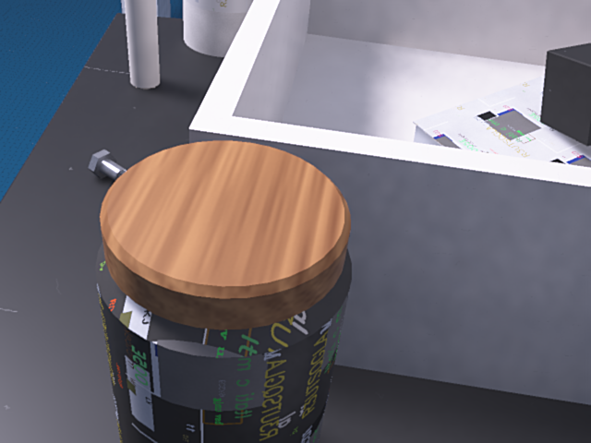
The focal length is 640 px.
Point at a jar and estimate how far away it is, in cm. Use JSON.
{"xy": [223, 294], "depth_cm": 14.9}
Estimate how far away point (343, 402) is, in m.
0.29
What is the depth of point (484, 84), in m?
0.56
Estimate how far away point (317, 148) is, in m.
0.23
